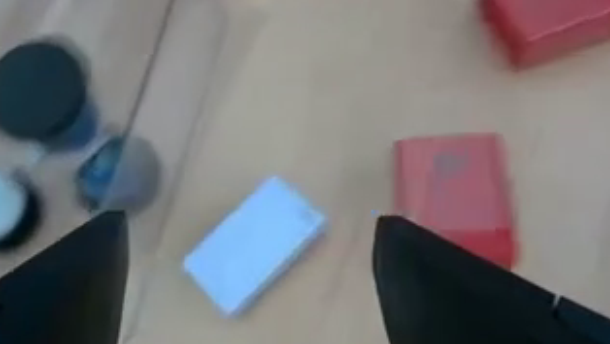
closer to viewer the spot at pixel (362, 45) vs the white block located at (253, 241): The white block located at (253, 241)
